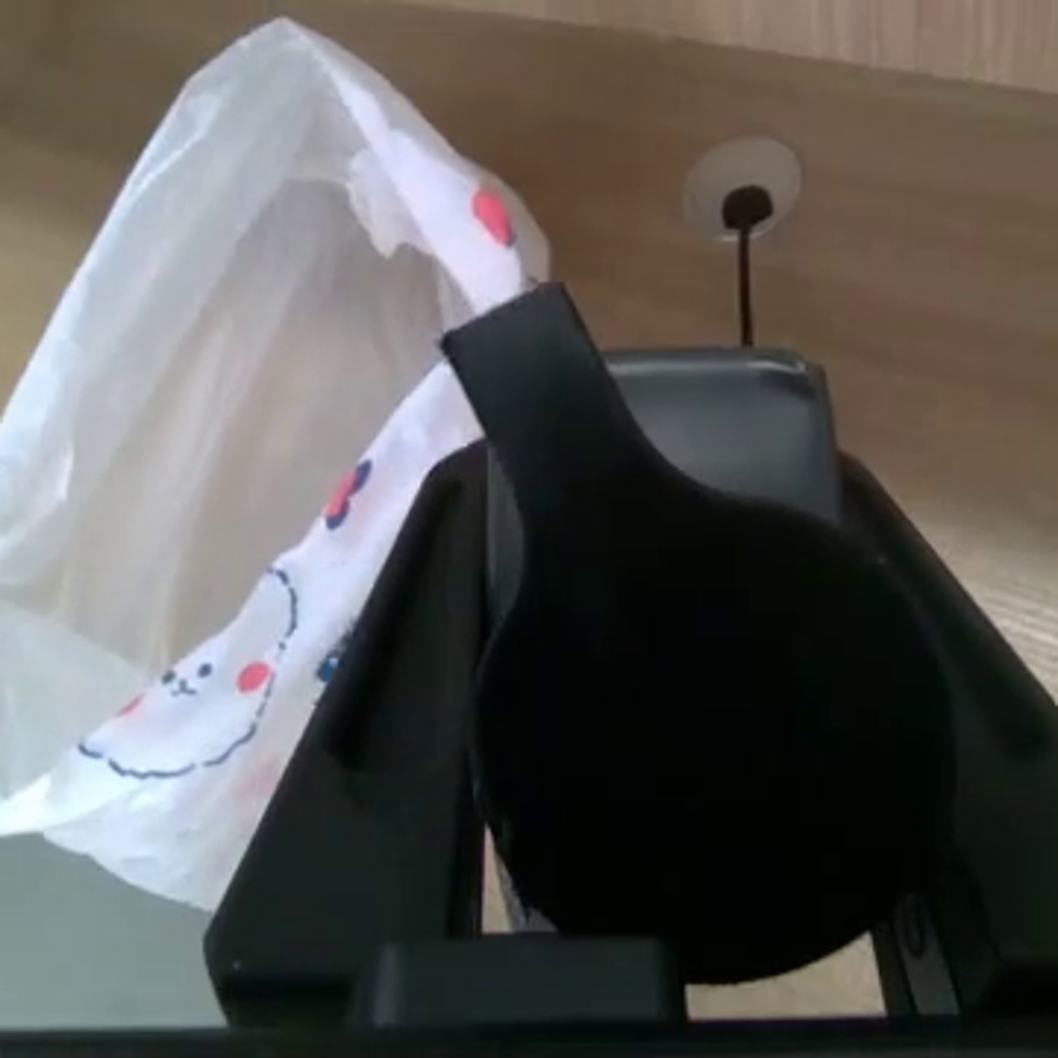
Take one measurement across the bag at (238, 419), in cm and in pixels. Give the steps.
Physical span ~ 31.7 cm
Endpoints: (9, 832), (411, 110)
Span in pixels = sqrt((411 - 9)**2 + (832 - 110)**2) = 826 px
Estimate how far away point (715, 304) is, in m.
0.45
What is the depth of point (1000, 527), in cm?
37.8
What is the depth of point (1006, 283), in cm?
41.2
